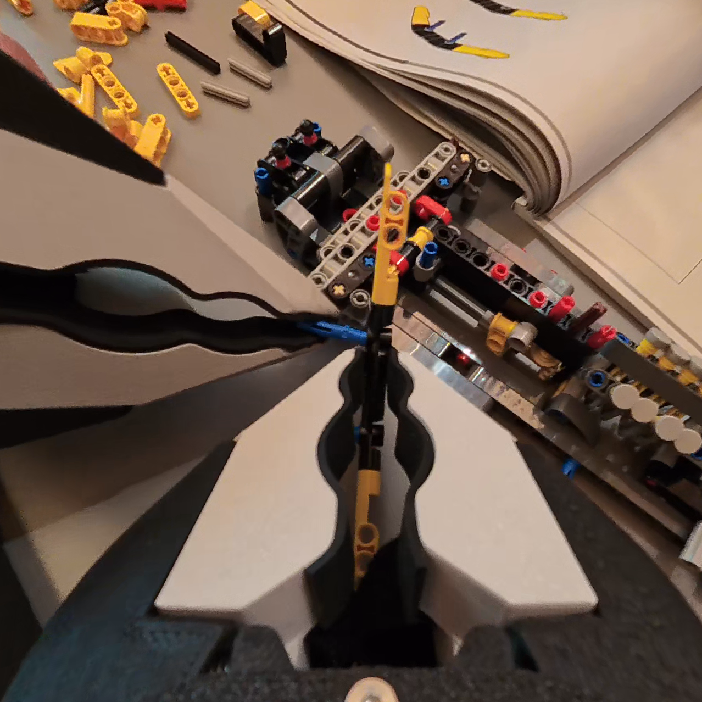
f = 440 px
1. Need the closer of the spot at (219, 83) and the spot at (87, 567) to the camera.
It's the spot at (87, 567).
2. Compute the depth difference, the spot at (530, 39) minus the spot at (549, 625).
My estimate is 6.0 in.
3. Give me the depth of the spot at (658, 71).
It's about 8.1 in away.
